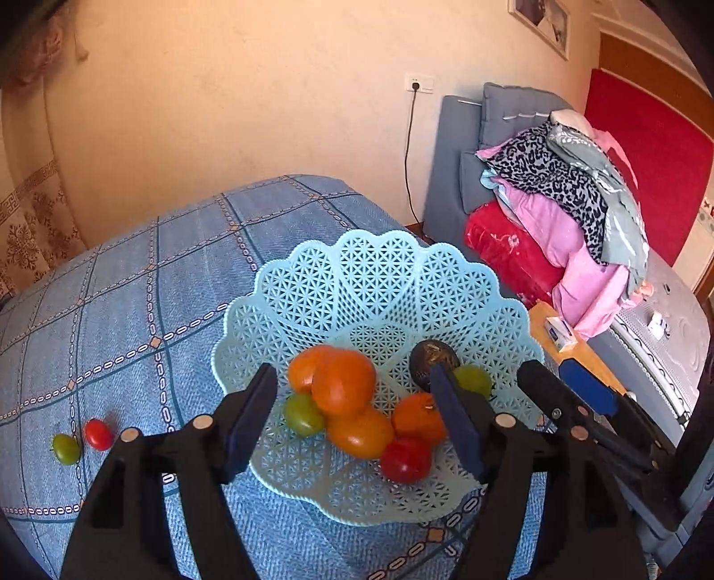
Work out whether the round orange fruit at x=342, y=382 or the point at x=178, y=332 is the more distant one.
(1) the round orange fruit at x=342, y=382
(2) the point at x=178, y=332
(2) the point at x=178, y=332
Compare the depth of the point at x=450, y=161 and the pale blue lattice plastic basket at x=375, y=285. Which is farther?
(1) the point at x=450, y=161
(2) the pale blue lattice plastic basket at x=375, y=285
(1) the point at x=450, y=161
depth from camera for the blue checked bed at x=134, y=285
(1) 26 cm
(2) 36 cm
(3) 18 cm
(4) 52 cm
(1) 26 cm
Which one is more in the foreground, the point at x=415, y=97 or the point at x=369, y=274?
(1) the point at x=415, y=97
(2) the point at x=369, y=274
(2) the point at x=369, y=274
Distance of the round orange fruit at x=342, y=382 relative to the pale blue lattice plastic basket at x=375, y=285?
(1) 23 cm
(2) 12 cm
(2) 12 cm
